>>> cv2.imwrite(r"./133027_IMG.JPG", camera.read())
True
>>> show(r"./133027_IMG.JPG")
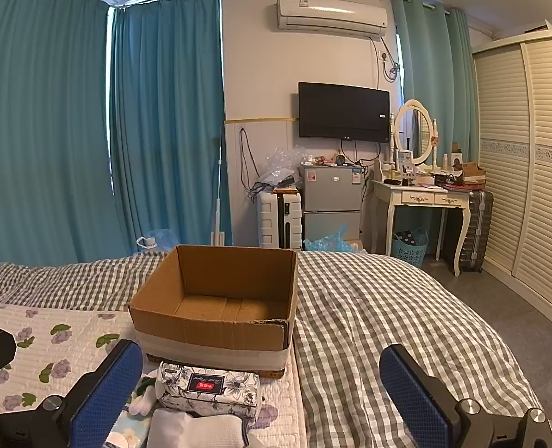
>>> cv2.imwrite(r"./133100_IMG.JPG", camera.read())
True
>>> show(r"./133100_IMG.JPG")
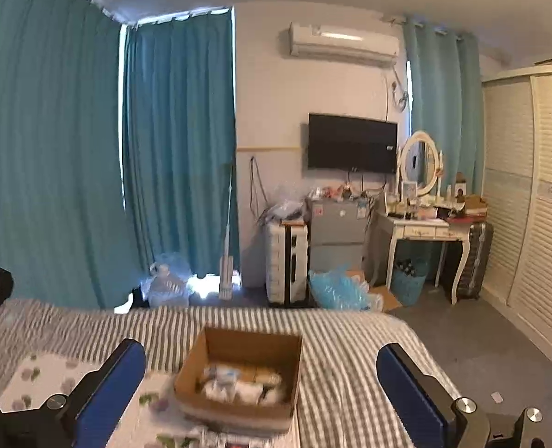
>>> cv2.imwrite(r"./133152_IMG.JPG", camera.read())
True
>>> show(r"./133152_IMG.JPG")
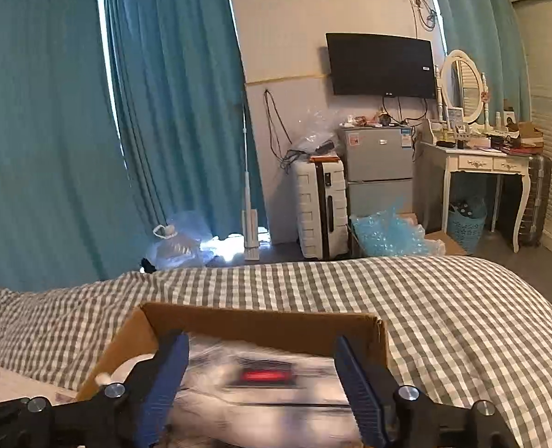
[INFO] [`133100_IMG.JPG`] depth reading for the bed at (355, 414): 0.465 m
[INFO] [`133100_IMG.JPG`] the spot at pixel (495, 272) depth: 1.981 m
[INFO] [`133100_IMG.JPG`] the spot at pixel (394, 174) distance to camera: 2.202 m
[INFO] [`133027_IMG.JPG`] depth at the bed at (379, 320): 0.432 m
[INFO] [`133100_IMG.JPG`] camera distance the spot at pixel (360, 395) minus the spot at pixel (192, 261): -1.897 m
